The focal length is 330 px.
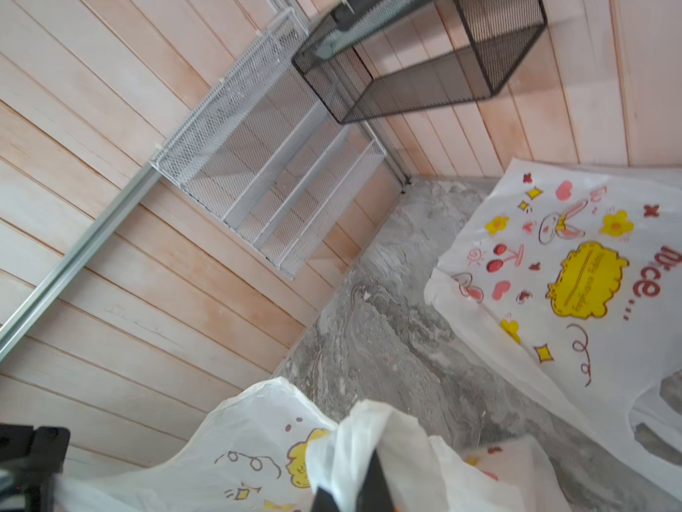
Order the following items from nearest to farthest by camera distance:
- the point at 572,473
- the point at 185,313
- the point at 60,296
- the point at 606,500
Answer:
the point at 606,500 < the point at 572,473 < the point at 60,296 < the point at 185,313

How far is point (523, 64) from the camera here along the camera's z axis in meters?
0.45

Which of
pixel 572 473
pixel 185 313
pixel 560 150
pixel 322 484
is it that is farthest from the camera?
pixel 185 313

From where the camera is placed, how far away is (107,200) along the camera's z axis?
59.0 cm

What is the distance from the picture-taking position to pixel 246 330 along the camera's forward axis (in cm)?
75.6

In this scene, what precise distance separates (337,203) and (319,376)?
33.3 cm

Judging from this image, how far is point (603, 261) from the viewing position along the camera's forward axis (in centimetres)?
37.5

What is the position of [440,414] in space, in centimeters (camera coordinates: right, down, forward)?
(13.7, 20.4, 43.8)

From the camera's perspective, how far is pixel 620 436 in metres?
0.30

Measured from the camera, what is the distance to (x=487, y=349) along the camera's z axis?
0.43 m

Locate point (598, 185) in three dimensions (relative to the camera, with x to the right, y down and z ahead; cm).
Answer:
(35.9, -9.1, 43.8)

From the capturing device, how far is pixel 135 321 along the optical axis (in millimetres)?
650

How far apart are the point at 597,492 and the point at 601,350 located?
0.416 ft

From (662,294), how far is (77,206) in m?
0.83

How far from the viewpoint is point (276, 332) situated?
0.79 metres

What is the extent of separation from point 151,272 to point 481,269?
0.60 meters

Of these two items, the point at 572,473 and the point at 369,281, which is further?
the point at 369,281

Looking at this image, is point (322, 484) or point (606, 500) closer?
point (322, 484)

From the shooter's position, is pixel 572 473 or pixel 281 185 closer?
pixel 572 473

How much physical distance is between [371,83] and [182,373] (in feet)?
2.22

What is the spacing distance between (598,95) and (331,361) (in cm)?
57.9

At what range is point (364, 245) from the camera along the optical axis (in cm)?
83.2

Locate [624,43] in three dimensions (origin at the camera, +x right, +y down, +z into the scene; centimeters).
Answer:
(32.0, -22.3, 35.5)
